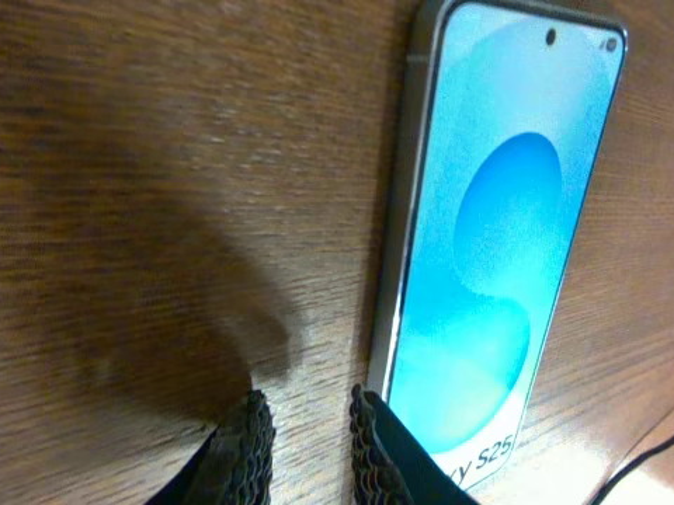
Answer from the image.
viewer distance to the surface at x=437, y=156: 9.2 cm
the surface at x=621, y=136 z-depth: 15.8 cm
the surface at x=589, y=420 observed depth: 24.3 cm
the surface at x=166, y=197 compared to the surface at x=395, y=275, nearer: the surface at x=166, y=197
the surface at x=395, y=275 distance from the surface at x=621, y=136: 11.0 cm
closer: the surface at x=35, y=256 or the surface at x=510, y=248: the surface at x=35, y=256
